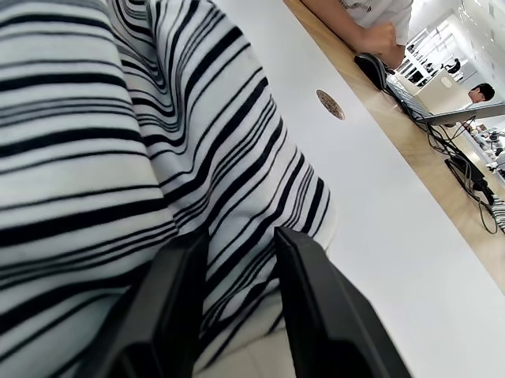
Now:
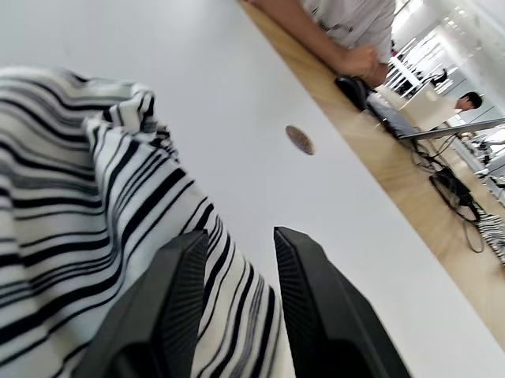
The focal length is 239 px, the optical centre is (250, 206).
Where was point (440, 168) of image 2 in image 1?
[454, 153]
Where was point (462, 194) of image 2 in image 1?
[477, 178]
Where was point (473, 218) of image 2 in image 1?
[487, 202]
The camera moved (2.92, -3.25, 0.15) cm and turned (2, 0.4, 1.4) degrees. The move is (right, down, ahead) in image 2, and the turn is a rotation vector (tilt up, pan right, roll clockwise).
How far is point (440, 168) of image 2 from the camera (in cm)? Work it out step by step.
Same point in image 1: (454, 153)
Lens distortion: small
With the camera's turn undone = (454, 153) rotated by (-2, -0.4, -1.4) degrees = (448, 157)
Disparity in y = 157 - 168 = -11 px
Pixels from centre = 157 - 206 = -49 px
Depth = (focal length × move down - pixels from centre × move ahead) / disparity = (239 × (-3.25) - (-49) × 0.15) / (-11) = (-776.75 - (-7.35)) / (-11) = -769.4 / (-11) = 69.9 cm
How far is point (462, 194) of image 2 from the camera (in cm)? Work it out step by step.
Same point in image 1: (477, 178)
Lens distortion: small
With the camera's turn undone = (477, 178) rotated by (-2, -0.4, -1.4) degrees = (472, 181)
Disparity in y = 181 - 194 = -13 px
Pixels from centre = 181 - 206 = -25 px
Depth = (focal length × move down - pixels from centre × move ahead) / disparity = (239 × (-3.25) - (-25) × 0.15) / (-13) = (-776.75 - (-3.75)) / (-13) = -773 / (-13) = 59.5 cm
